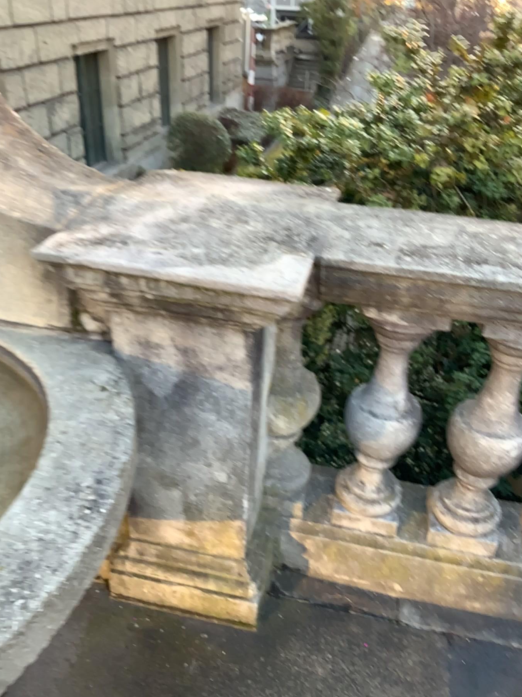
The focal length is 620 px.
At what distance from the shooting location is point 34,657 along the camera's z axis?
147 cm

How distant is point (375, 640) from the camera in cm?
169

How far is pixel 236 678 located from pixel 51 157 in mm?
1416

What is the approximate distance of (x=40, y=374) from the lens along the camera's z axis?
135cm

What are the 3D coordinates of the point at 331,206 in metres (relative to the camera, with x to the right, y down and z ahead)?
(0.18, -0.35, 1.53)

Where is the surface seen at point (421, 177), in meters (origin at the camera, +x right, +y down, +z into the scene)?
(0.58, -0.61, 2.21)

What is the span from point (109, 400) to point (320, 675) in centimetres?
95

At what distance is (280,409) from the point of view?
158 centimetres

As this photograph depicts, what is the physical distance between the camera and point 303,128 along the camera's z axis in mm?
2367

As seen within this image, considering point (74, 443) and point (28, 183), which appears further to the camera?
point (28, 183)

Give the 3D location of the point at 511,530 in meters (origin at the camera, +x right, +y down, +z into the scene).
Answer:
(0.69, 0.50, 1.70)

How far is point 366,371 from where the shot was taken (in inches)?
95.9

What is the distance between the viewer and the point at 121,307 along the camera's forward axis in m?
1.30

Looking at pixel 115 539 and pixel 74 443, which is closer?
pixel 74 443

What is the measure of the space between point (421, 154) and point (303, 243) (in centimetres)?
97

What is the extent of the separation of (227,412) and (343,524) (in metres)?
0.59

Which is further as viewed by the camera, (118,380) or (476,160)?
(476,160)

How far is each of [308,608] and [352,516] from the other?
292 mm

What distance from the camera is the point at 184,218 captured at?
4.46 feet

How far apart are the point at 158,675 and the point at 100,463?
0.81 metres

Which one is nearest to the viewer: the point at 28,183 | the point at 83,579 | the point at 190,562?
the point at 83,579

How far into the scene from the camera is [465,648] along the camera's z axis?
1688mm

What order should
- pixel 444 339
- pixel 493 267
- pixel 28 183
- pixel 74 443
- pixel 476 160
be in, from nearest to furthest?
1. pixel 74 443
2. pixel 493 267
3. pixel 28 183
4. pixel 476 160
5. pixel 444 339
